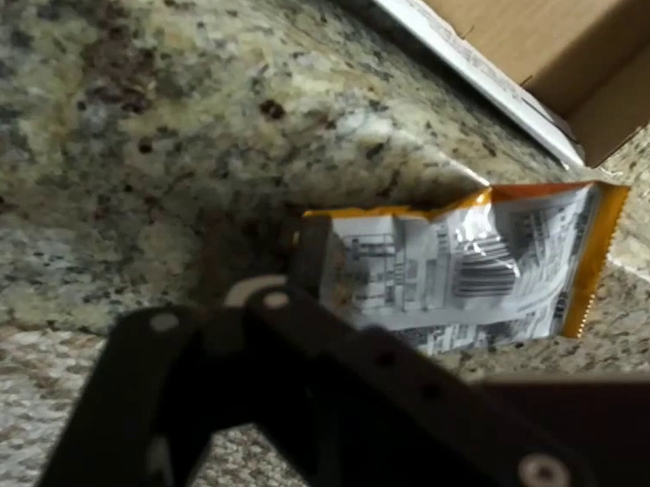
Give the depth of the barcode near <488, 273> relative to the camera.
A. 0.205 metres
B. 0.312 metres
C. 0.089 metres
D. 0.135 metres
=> A.
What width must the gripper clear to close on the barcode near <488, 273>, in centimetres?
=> 1.9 centimetres
